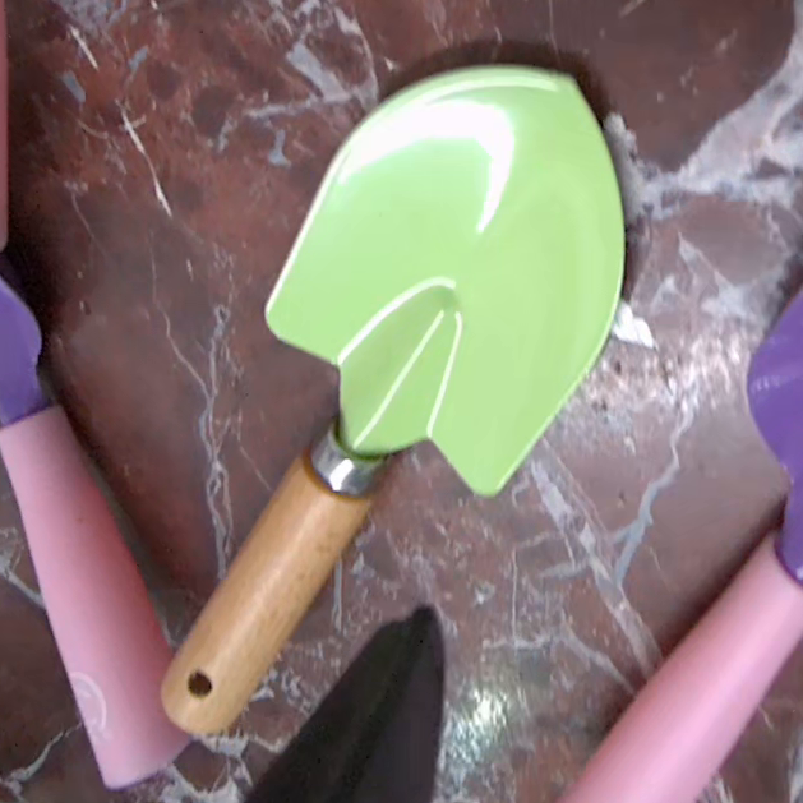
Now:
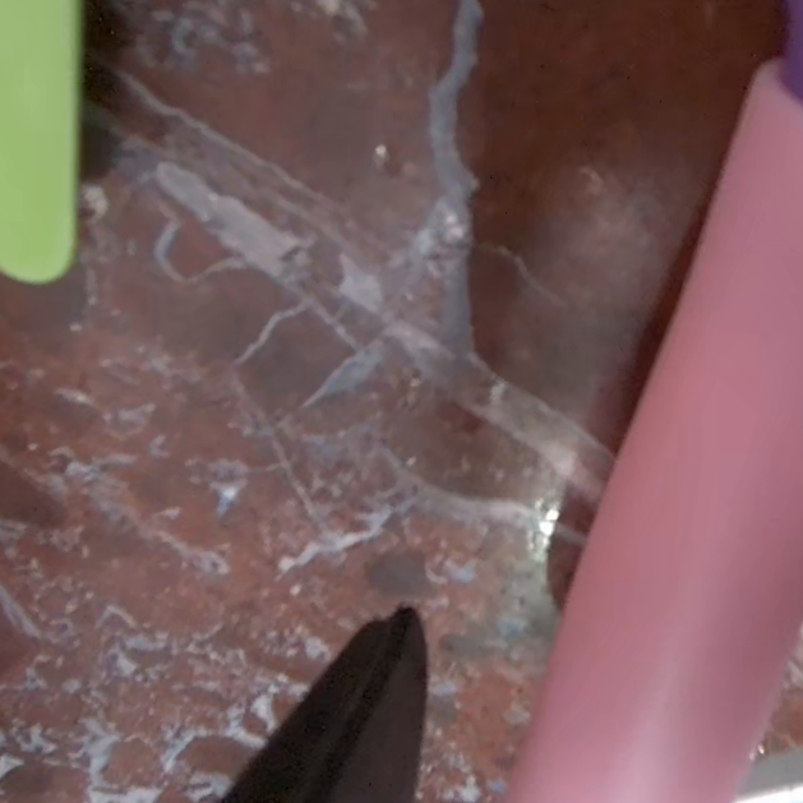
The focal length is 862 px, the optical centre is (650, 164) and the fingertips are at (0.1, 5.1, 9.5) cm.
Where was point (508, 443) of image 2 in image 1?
[617, 630]
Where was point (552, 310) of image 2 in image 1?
[660, 582]
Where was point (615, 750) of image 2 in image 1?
[634, 786]
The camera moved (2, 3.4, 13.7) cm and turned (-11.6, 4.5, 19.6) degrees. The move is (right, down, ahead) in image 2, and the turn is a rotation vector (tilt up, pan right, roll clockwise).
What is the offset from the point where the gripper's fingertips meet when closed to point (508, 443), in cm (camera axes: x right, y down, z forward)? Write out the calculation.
Match in image 1: (617, 630)
Lens distortion: small, but non-square pixels can throw off triangulation
Depth ≈ 10.2 cm
Right of the camera ≈ -1.7 cm
Down from the camera ≈ 3.1 cm
From the fingertips = (right, down, depth) − fingertips = (-1.7, 3.1, 10.2) − (0.1, 5.1, 9.5) = (-1.8, -2.0, 0.7) cm
Between the fingers? maybe
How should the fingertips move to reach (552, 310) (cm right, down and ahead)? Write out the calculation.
Match in image 1: (660, 582)
Lens distortion: small, but non-square pixels can throw off triangulation
Depth ≈ 9.2 cm
Right of the camera ≈ -1.0 cm
Down from the camera ≈ 1.4 cm
From the fingertips = (right, down, depth) − fingertips = (-1.0, 1.4, 9.2) − (0.1, 5.1, 9.5) = (-1.1, -3.7, -0.3) cm
Between the fingers? no
